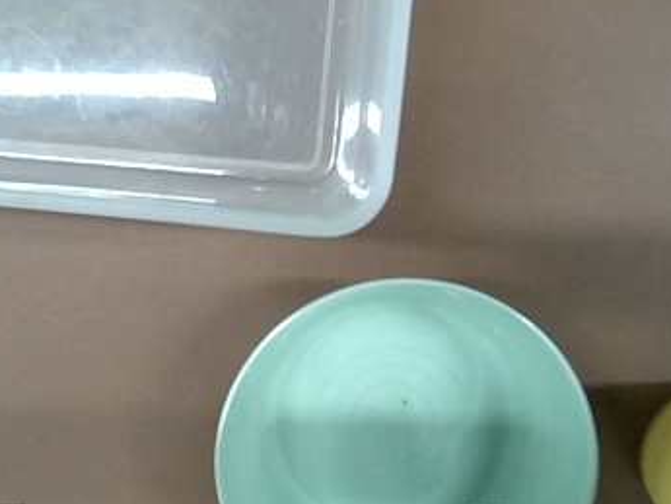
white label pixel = Not in the image.
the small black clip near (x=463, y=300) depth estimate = Not in view.
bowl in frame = True.
